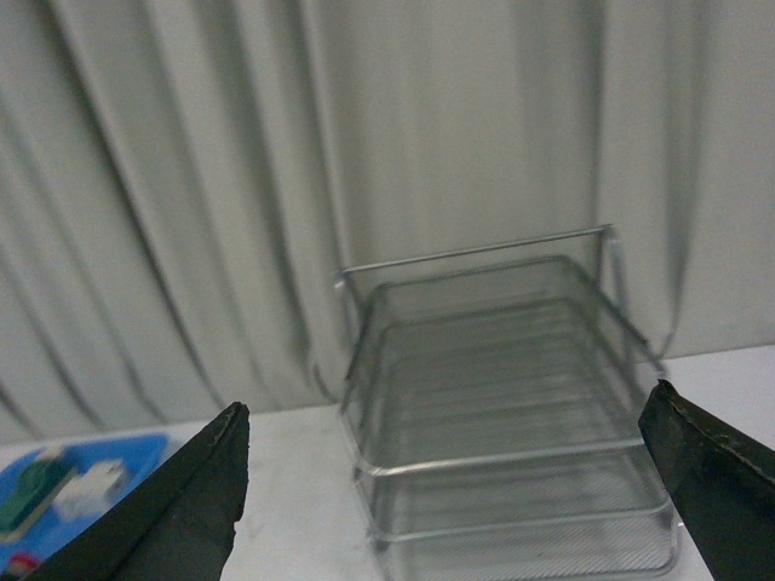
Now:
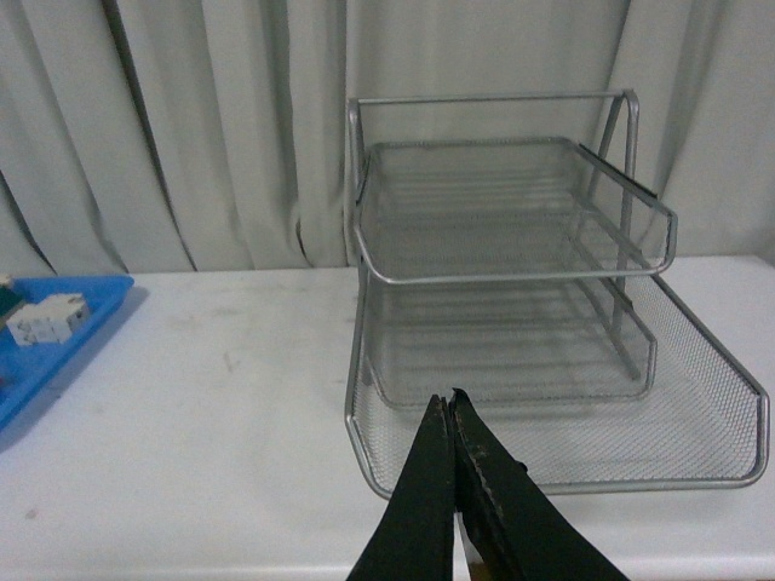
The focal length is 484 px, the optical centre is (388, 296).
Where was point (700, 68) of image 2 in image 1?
[689, 176]
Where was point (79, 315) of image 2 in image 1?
[116, 486]
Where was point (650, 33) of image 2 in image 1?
[627, 155]
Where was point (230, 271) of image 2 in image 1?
[259, 415]
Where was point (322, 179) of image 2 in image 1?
[331, 326]
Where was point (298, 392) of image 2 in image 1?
[316, 562]
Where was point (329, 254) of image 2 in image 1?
hidden
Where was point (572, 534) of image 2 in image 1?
on the gripper
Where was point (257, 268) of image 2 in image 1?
[283, 409]
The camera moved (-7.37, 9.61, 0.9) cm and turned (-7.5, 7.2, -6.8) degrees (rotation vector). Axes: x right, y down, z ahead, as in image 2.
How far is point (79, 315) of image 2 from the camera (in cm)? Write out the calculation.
Same point in image 1: (116, 486)
Lens distortion: small
Without the rotation = (116, 486) rotated by (7.5, -7.2, 6.8) degrees = (24, 391)
Parallax in y = 391 − 315 = 76 px
Pixels from centre = 391 − 296 = 95 px
Depth = (focal length × move down − pixels from centre × move ahead) / parallax = (484 × 9.61 − 95 × 0.9) / 76 = (4651.24 − 85.5) / 76 = 4565.74 / 76 = 60.1 cm
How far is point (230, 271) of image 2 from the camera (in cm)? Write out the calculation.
Same point in image 1: (259, 415)
Lens distortion: small
Without the rotation = (259, 415) rotated by (7.5, -7.2, 6.8) degrees = (185, 333)
Parallax in y = 333 − 271 = 62 px
Pixels from centre = 333 − 296 = 37 px
Depth = (focal length × move down − pixels from centre × move ahead) / parallax = (484 × 9.61 − 37 × 0.9) / 62 = (4651.24 − 33.3) / 62 = 4617.94 / 62 = 74.5 cm
